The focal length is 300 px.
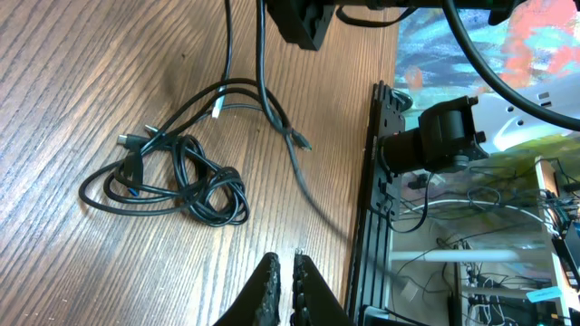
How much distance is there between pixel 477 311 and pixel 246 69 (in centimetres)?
283.8

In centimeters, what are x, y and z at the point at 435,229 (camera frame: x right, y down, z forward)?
(108.3, 49.5, 219.9)

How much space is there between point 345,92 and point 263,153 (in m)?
0.21

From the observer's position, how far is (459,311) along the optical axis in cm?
219.8

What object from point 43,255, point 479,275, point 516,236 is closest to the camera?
point 43,255

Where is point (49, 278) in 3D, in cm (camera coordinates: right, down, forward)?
(-18.1, 8.6, 21.9)

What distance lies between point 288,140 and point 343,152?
11.0 centimetres

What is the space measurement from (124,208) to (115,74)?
0.421 ft

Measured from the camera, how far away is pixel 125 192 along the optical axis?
10.36 inches

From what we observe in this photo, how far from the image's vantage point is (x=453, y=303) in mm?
2166

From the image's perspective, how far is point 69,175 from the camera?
0.24 metres

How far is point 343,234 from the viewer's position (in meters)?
0.42

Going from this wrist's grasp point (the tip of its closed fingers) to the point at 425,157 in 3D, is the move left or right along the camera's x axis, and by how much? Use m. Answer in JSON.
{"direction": "right", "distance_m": 0.178}

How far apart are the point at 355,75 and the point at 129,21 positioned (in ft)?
1.18

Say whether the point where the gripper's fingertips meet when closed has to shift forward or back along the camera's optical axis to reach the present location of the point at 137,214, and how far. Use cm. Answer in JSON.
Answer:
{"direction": "forward", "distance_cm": 16.7}

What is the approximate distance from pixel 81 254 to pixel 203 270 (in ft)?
0.34

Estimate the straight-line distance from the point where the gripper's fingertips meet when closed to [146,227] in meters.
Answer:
0.22

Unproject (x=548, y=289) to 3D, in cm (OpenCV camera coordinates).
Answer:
(91.8, 44.8, 104.0)

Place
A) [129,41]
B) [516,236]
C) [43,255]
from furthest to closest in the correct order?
[516,236] > [129,41] > [43,255]

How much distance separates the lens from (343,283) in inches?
15.65

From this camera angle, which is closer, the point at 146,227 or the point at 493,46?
the point at 146,227

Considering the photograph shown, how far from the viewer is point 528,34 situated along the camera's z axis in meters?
0.83

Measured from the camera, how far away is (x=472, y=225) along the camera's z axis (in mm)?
2072

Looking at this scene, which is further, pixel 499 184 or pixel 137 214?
pixel 499 184

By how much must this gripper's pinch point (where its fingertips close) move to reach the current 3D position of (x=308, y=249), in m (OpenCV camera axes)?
(0.023, 0.076, 0.280)

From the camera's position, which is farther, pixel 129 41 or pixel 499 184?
pixel 499 184

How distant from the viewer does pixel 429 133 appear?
38.1 cm
